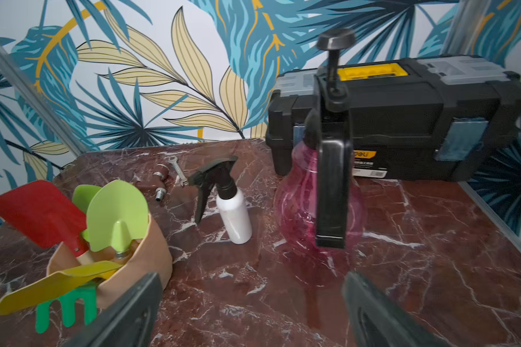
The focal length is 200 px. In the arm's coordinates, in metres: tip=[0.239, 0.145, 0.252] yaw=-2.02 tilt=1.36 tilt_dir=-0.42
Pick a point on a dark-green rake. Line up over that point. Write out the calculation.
Dark-green rake: at (65, 306)
Going straight down, the gripper lands: below the picture
Offset right in the picture ≈ -0.243 m
Offset up in the picture ≈ 0.041 m
Picture right, in the arm's axes = (cos(yaw), sin(yaw)) = (cos(-2.02), sin(-2.02)) = (-0.434, -0.901)
Picture up, in the arm's axes = (-sin(yaw), cos(yaw)) = (0.901, -0.434)
Move = offset right × picture right + offset up × picture up = -0.243 × (-0.434, -0.901) + 0.041 × (0.901, -0.434) = (0.142, 0.201) m
New position = tip + move = (0.239, 0.145) + (0.142, 0.201) = (0.381, 0.346) m
Length of the move = √(0.142² + 0.201²) = 0.246 m
Lined up already (within 0.02 m)? 0.246 ≥ 0.02, so no
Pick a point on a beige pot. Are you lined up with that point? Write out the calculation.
Beige pot: at (150, 252)
Going straight down, the gripper lands: below the picture
Offset right in the picture ≈ -0.174 m
Offset up in the picture ≈ 0.107 m
Picture right, in the arm's axes = (cos(yaw), sin(yaw)) = (cos(-2.02), sin(-2.02)) = (-0.434, -0.901)
Picture up, in the arm's axes = (-sin(yaw), cos(yaw)) = (0.901, -0.434)
Move = offset right × picture right + offset up × picture up = -0.174 × (-0.434, -0.901) + 0.107 × (0.901, -0.434) = (0.172, 0.110) m
New position = tip + move = (0.239, 0.145) + (0.172, 0.110) = (0.411, 0.255) m
Length of the move = √(0.172² + 0.110²) = 0.204 m
Lined up (within 0.02 m)? 0.204 ≥ 0.02, so no
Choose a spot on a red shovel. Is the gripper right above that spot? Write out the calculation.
Red shovel: at (38, 213)
Going straight down, the gripper lands: below the picture
Offset right in the picture ≈ -0.304 m
Offset up in the picture ≈ 0.128 m
Picture right, in the arm's axes = (cos(yaw), sin(yaw)) = (cos(-2.02), sin(-2.02)) = (-0.434, -0.901)
Picture up, in the arm's axes = (-sin(yaw), cos(yaw)) = (0.901, -0.434)
Move = offset right × picture right + offset up × picture up = -0.304 × (-0.434, -0.901) + 0.128 × (0.901, -0.434) = (0.247, 0.218) m
New position = tip + move = (0.239, 0.145) + (0.247, 0.218) = (0.486, 0.363) m
Length of the move = √(0.247² + 0.218²) = 0.329 m
Lined up (within 0.02 m)? 0.329 ≥ 0.02, so no
